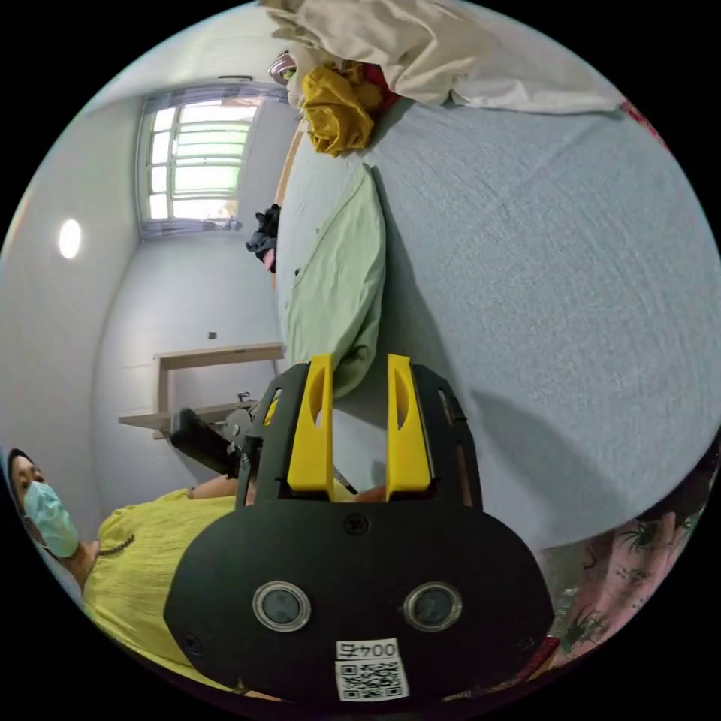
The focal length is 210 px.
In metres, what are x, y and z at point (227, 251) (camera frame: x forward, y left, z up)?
(3.098, 2.500, 2.160)

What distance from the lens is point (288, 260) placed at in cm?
79.2

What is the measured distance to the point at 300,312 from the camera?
653 millimetres

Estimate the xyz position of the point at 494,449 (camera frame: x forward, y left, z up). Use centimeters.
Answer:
(17.8, -13.6, -8.3)

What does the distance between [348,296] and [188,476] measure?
292.6 cm

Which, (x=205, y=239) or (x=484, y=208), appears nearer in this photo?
(x=484, y=208)

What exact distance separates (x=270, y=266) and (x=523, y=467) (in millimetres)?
2817

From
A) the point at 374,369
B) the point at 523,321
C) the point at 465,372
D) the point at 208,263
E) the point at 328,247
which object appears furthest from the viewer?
the point at 208,263

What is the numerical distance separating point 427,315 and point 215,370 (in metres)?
3.639

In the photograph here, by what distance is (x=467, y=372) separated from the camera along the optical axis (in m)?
0.202

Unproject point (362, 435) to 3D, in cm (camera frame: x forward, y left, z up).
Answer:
(40.3, -0.3, -13.3)

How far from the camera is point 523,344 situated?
14.9cm

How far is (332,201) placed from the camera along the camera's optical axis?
1.355ft

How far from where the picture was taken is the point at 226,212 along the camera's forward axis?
2.950 m

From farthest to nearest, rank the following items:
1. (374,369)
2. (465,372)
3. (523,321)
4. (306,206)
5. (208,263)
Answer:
1. (208,263)
2. (306,206)
3. (374,369)
4. (465,372)
5. (523,321)

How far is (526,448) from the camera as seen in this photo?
0.487 ft

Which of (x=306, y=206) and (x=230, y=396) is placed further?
(x=230, y=396)

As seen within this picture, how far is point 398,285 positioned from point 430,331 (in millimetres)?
85

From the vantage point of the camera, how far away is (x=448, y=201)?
0.181 metres

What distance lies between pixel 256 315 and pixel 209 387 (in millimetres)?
1386

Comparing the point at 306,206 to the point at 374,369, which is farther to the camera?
the point at 306,206

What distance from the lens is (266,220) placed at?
2.126 meters

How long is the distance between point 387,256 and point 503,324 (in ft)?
0.638
